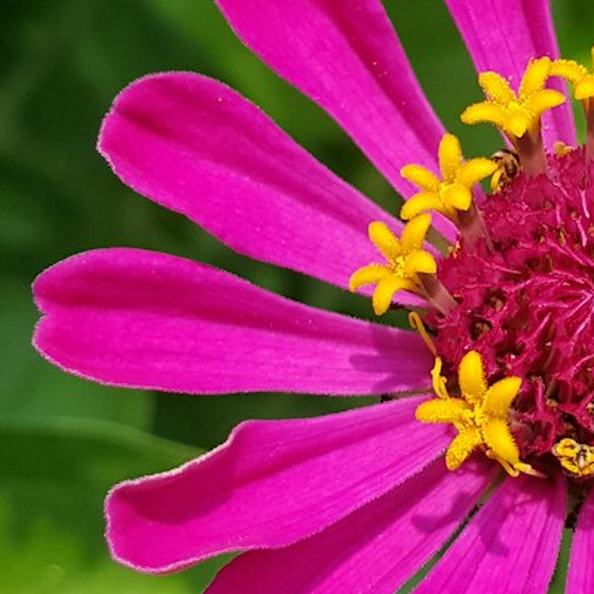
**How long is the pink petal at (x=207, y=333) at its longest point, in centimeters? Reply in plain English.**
Lengthwise, the pink petal at (x=207, y=333) comes in at around 2.4 cm.

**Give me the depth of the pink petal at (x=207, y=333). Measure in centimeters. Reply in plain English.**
The camera sees the pink petal at (x=207, y=333) at a depth of 18.0 cm.

